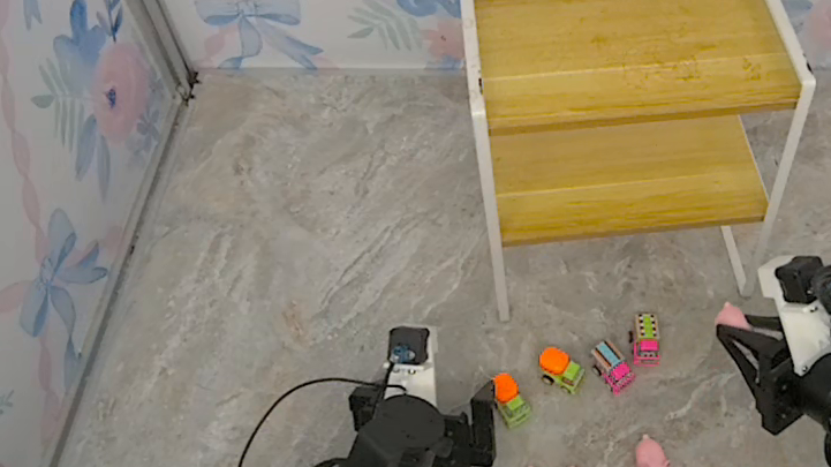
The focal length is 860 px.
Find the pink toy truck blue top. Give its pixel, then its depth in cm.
(606, 359), 92.0 cm
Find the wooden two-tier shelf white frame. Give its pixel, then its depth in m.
(598, 87), 0.761 m
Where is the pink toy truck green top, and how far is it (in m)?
(648, 345), 0.935 m
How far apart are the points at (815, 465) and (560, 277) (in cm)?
34.1
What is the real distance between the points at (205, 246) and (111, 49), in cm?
28.4
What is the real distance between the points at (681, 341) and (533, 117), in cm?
37.0
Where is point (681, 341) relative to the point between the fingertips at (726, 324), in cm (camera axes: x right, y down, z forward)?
-1.5, 5.0, 16.6
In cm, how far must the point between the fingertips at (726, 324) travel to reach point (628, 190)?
17.9
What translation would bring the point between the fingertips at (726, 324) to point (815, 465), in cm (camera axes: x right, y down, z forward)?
10.9, 16.1, 8.5
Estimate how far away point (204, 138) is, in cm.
115.9
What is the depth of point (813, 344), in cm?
69.8
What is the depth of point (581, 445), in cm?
89.5
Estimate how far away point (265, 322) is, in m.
0.99
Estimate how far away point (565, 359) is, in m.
0.92
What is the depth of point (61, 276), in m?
0.97
